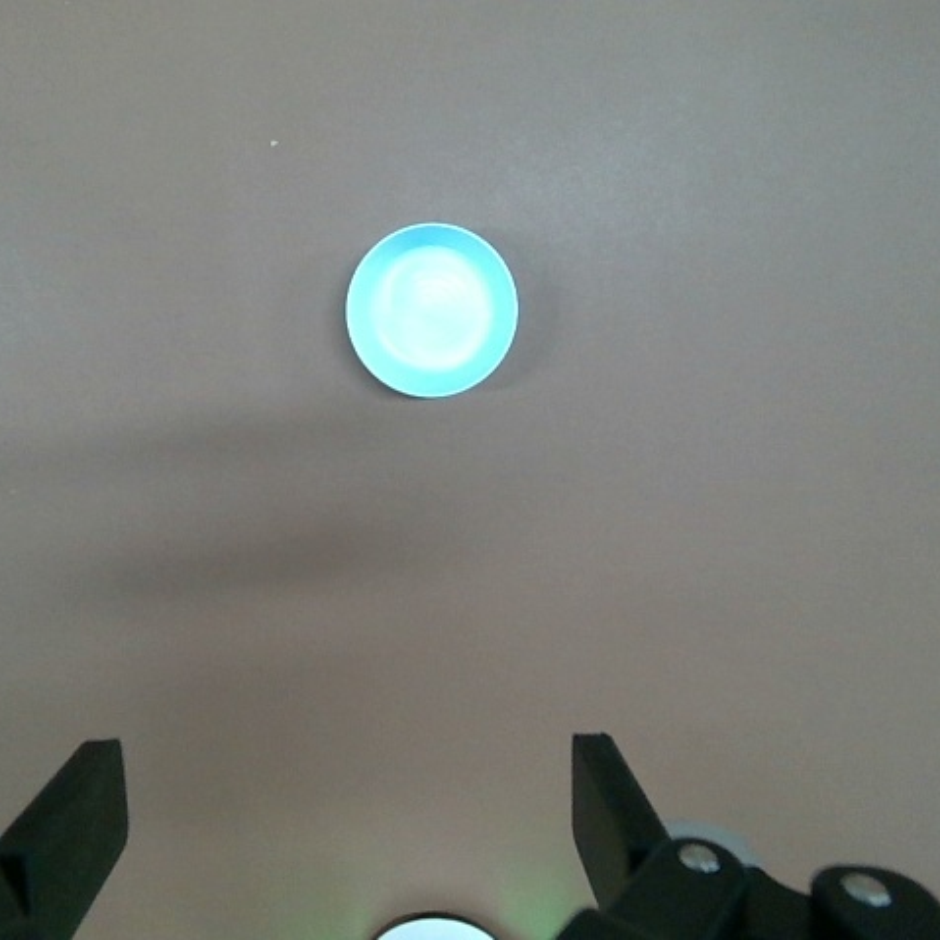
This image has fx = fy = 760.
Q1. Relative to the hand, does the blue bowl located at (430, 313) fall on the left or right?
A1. right

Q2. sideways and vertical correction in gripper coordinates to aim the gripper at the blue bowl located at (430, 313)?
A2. 38 mm right, 131 mm up

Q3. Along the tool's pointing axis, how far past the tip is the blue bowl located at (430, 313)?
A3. approximately 425 mm

